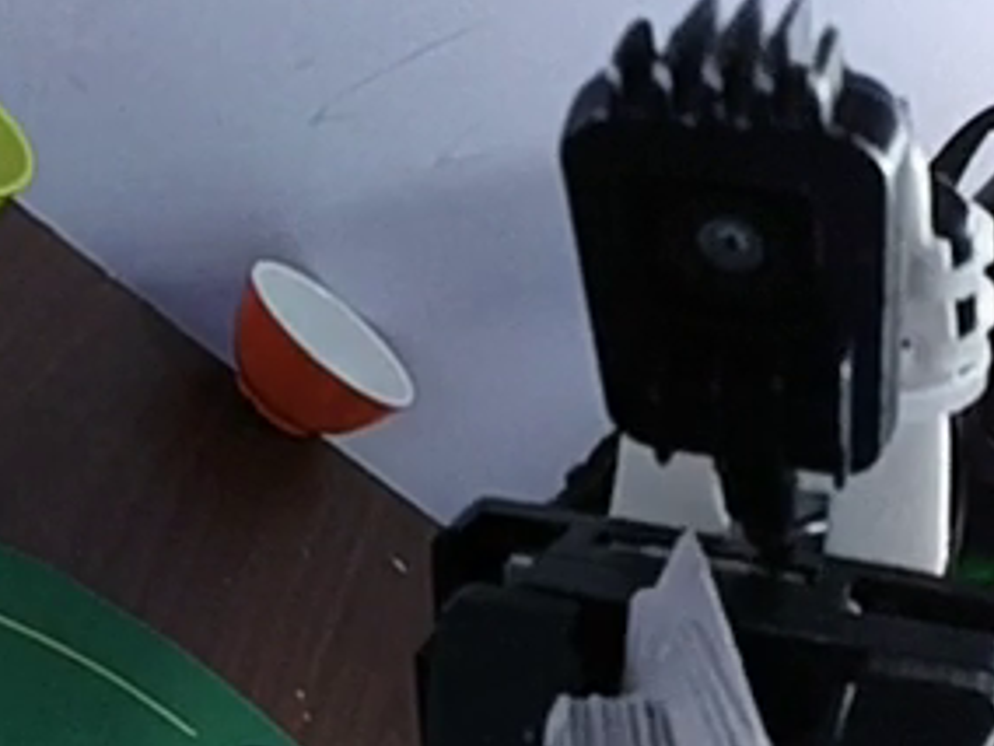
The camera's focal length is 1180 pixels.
Input: how wide is the orange bowl, more than 20 centimetres? (Y/N)
Output: N
Input: Quick one: depth of the orange bowl?
Output: 60.2 centimetres
